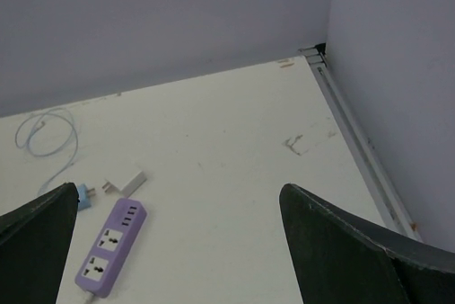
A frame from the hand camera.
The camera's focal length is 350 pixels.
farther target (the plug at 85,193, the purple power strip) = the plug
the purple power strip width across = 5.5 cm
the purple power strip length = 15.7 cm
